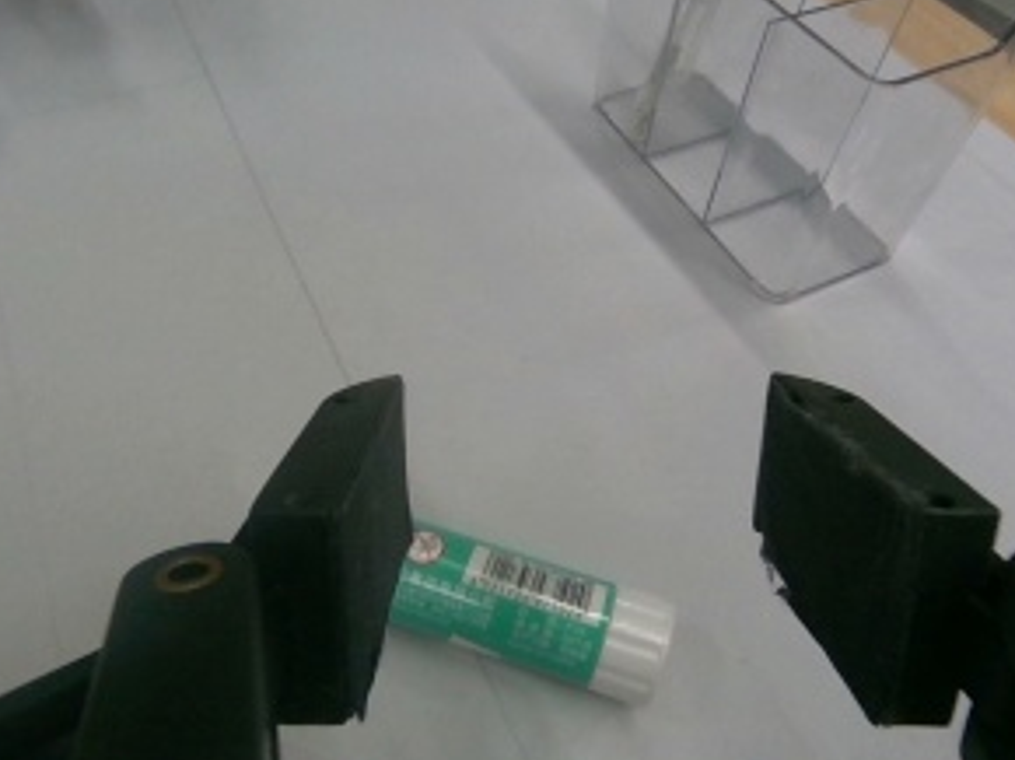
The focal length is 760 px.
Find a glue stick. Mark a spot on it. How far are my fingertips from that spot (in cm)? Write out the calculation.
Where the fingertips would meet: pixel (576, 435), depth ≈ 11.2 cm
Glue stick: pixel (575, 628), depth ≈ 17.3 cm
Ahead = object depth - fingertip depth = 17.3 - 11.2 = 6.1 cm
Right of the fingertips ≈ 0.5 cm
Down from the fingertips ≈ 4.7 cm
Total distance = √(ahead² + right² + down²) = √(6.1² + 0.5² + 4.7²) = 7.7 cm
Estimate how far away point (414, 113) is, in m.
0.31
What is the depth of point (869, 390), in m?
0.24
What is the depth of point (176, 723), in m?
0.05
